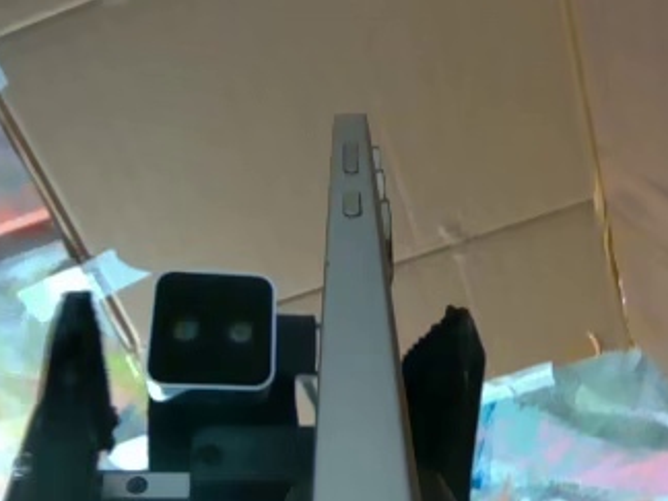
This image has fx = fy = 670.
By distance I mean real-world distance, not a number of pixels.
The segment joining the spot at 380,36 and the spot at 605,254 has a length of 0.368 m.
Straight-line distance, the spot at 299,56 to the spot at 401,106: 0.117 m.
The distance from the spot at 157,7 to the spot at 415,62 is 0.263 m.
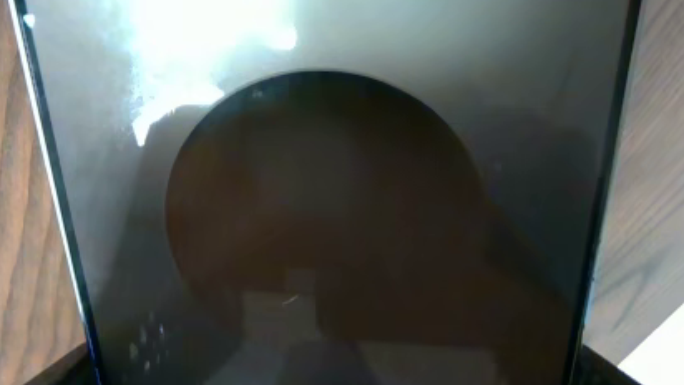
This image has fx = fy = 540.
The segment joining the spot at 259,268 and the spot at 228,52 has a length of 0.034 m.
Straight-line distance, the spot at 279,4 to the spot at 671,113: 0.294 m.
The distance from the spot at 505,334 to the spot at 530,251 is 0.015 m.
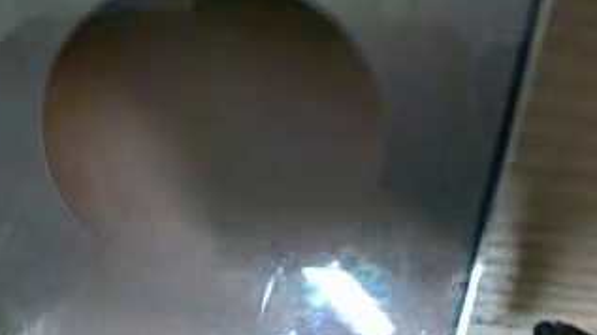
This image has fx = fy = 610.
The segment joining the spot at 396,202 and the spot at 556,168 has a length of 0.024 m.
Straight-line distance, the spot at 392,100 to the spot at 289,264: 0.031 m.
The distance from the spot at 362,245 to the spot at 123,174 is 0.039 m.
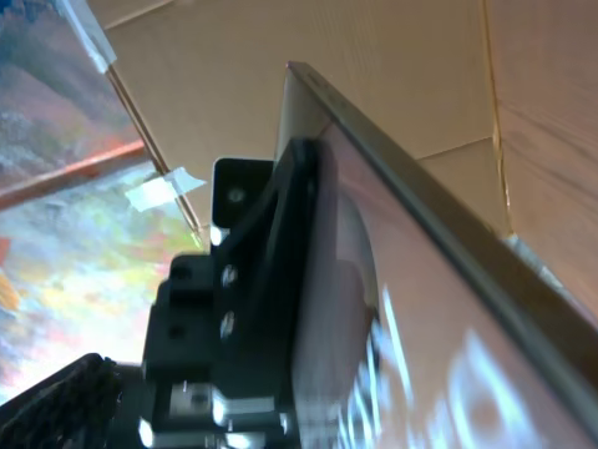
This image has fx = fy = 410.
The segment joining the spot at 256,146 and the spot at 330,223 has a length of 0.638 m.
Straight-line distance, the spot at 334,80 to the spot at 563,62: 0.325 m.
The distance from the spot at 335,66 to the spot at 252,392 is 0.612 m.
